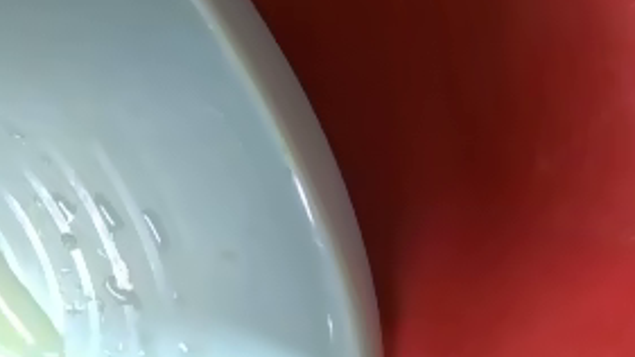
Input: Depth reading at the tray at x=568, y=143 (inches)?
Output: 3.3
Input: Depth reading at point x=220, y=68 (inches)?
Output: 3.7
Input: Depth reading at point x=333, y=62 (inches)?
Output: 3.6
Input: Depth reading at point x=89, y=141 (inches)?
Output: 4.3
Input: Depth reading at point x=566, y=179 (inches)?
Output: 3.4
